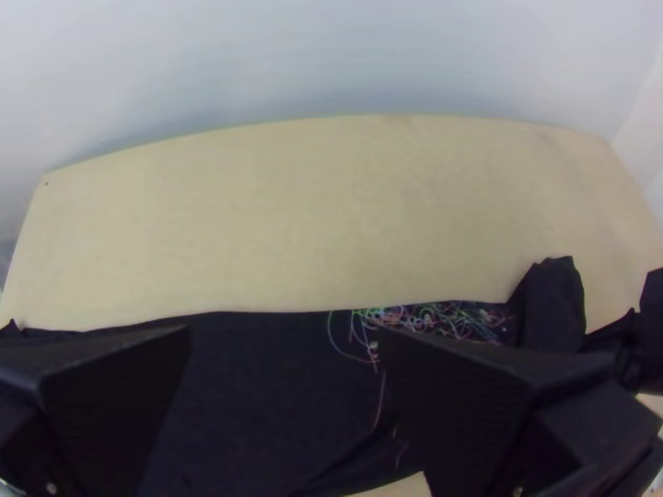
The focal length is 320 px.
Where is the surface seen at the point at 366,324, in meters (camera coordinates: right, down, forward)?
(0.032, 0.067, 0.275)

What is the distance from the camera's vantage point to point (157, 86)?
35.0 cm

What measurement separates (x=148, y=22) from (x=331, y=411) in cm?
47.5

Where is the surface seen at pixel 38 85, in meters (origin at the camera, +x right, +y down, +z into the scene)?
(-0.401, -0.242, 0.257)

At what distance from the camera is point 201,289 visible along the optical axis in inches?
11.43

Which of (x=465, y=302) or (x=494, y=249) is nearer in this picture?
(x=465, y=302)

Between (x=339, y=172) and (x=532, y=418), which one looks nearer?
(x=532, y=418)

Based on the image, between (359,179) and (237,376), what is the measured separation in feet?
0.846

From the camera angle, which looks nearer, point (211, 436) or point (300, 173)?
point (211, 436)

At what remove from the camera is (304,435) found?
228 mm

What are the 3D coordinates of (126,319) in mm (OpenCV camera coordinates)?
(-204, 73, 266)

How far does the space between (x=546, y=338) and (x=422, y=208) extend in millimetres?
208

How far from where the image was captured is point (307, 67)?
40.3 cm

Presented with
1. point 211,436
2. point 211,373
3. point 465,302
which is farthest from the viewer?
point 465,302

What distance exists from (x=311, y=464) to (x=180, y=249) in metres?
0.249

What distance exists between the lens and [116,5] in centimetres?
23.0

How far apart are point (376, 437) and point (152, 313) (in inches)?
9.43

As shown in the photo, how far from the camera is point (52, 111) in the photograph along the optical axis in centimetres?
30.2

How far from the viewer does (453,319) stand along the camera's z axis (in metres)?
0.266

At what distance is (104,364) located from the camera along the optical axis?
0.168ft

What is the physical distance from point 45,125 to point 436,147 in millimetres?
596

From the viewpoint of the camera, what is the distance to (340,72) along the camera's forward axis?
0.421 m

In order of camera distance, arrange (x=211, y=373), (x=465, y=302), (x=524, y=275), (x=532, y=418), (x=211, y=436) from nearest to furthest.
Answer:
(x=532, y=418)
(x=211, y=436)
(x=211, y=373)
(x=465, y=302)
(x=524, y=275)
